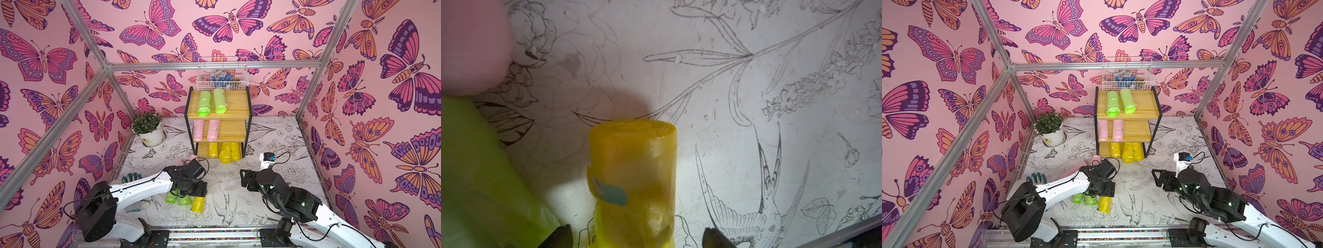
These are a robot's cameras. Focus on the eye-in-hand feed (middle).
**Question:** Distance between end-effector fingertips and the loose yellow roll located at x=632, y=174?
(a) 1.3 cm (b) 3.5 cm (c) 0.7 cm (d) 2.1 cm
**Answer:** (b) 3.5 cm

